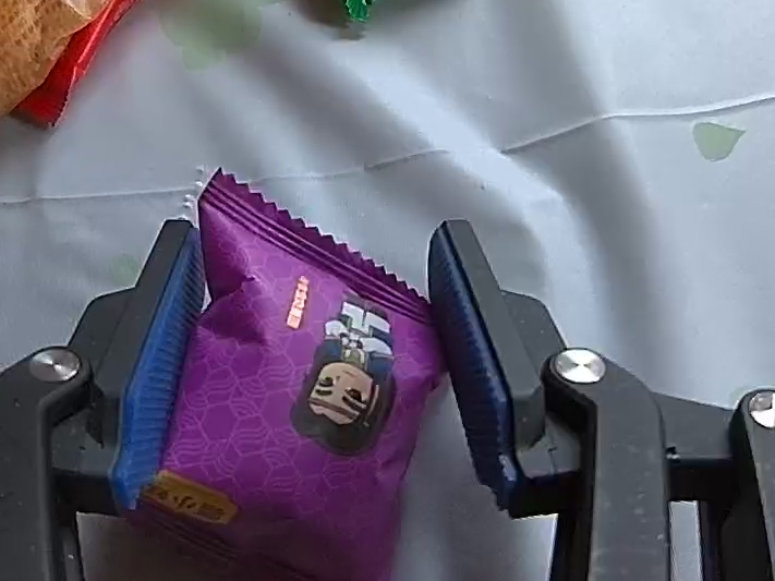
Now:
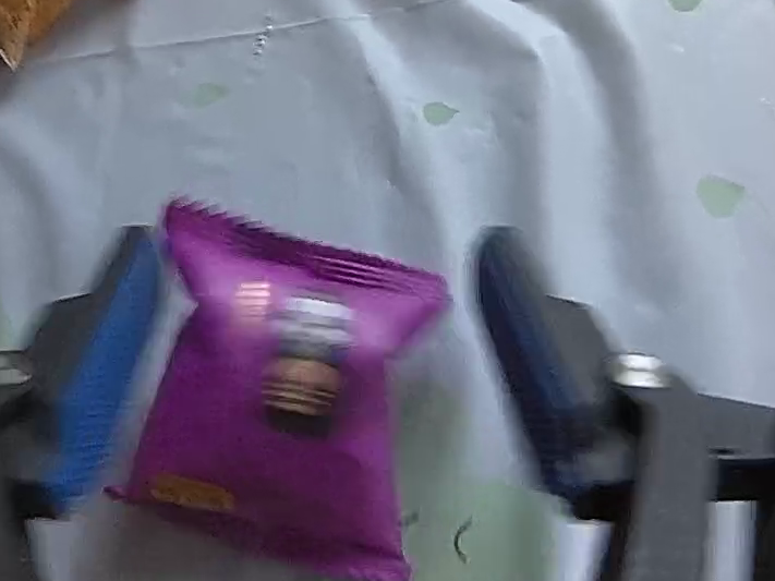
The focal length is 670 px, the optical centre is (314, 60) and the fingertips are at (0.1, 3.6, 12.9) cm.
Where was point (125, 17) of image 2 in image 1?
[37, 159]
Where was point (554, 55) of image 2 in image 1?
[550, 225]
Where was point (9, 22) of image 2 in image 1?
out of view
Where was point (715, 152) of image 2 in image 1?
[750, 348]
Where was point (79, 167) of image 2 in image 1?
out of view
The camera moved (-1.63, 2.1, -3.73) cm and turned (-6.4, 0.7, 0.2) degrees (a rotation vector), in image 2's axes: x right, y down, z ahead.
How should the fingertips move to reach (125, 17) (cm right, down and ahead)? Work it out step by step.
In image 1: (37, 159)
Lens distortion: too large to triangulate
Estimated depth ≈ 20.4 cm
Right of the camera = (x − centre x) × depth / focal length = (125 − 314) × 20.4 / 670 = -5.8 cm
Down from the camera = (y − centre y) × depth / focal length = (17 − 60) × 20.4 / 670 = -1.3 cm
From the fingertips = (right, down, depth) − fingertips = (-5.8, -1.3, 20.4) − (0.1, 3.6, 12.9) = (-5.9, -4.9, 7.5) cm
Would closing now pinch that exact spot? no
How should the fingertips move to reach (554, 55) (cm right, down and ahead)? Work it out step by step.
In image 1: (550, 225)
Lens distortion: too large to triangulate
Estimated depth ≈ 17.0 cm
Right of the camera ≈ 6.4 cm
Down from the camera ≈ -0.1 cm
From the fingertips = (right, down, depth) − fingertips = (6.4, -0.1, 17.0) − (0.1, 3.6, 12.9) = (6.3, -3.7, 4.1) cm
Would closing now pinch that exact spot? no
